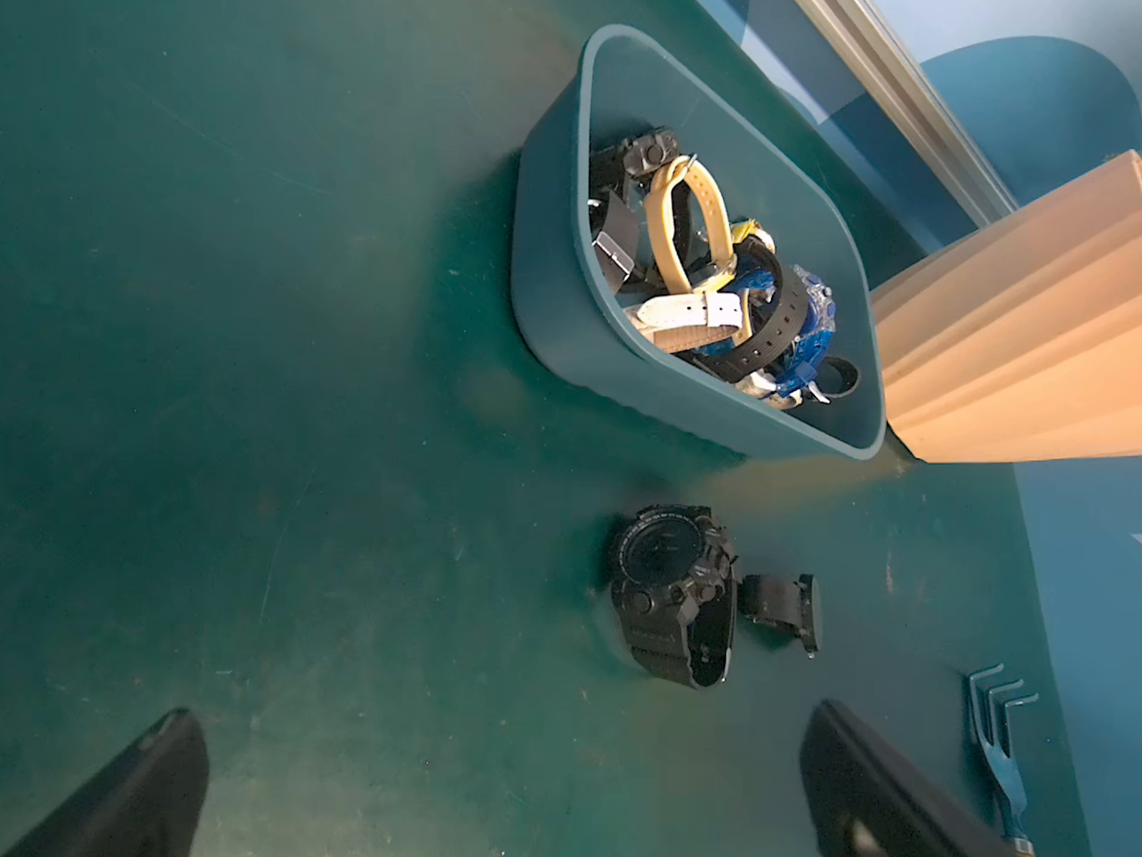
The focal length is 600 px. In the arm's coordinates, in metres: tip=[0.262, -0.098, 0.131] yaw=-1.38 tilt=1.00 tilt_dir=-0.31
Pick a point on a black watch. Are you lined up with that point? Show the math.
Black watch: pixel (672, 556)
Spot straight below the gripper: (276, 645)
Error right in the picture ~ 0.148 m
Error up in the picture ~ 0.028 m
Picture right, in the arm's axes = (cos(yaw), sin(yaw)) = (cos(-1.38), sin(-1.38)) = (0.190, -0.982)
Picture up, in the arm's axes = (-sin(yaw), cos(yaw)) = (0.982, 0.190)
Move = error right * picture right + error up * picture up = 0.148 * (0.190, -0.982) + 0.028 * (0.982, 0.190) = (0.056, -0.140) m
Target = tip + move = (0.262, -0.098) + (0.056, -0.140) = (0.318, -0.238) m
Distance to move = sqrt(0.056**2 + (-0.140)**2) = 0.151 m
Lined up (within 0.02 m)? 0.151 >= 0.02, so no
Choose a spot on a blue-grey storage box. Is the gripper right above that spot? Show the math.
Blue-grey storage box: pixel (631, 92)
Spot straight below the gripper: (276, 645)
Error right in the picture ~ 0.129 m
Error up in the picture ~ 0.236 m
Picture right, in the arm's axes = (cos(yaw), sin(yaw)) = (cos(-1.38), sin(-1.38)) = (0.190, -0.982)
Picture up, in the arm's axes = (-sin(yaw), cos(yaw)) = (0.982, 0.190)
Move = error right * picture right + error up * picture up = 0.129 * (0.190, -0.982) + 0.236 * (0.982, 0.190) = (0.256, -0.082) m
Target = tip + move = (0.262, -0.098) + (0.256, -0.082) = (0.518, -0.180) m
Distance to move = sqrt(0.256**2 + (-0.082)**2) = 0.269 m
Lined up (within 0.02 m)? 0.269 >= 0.02, so no
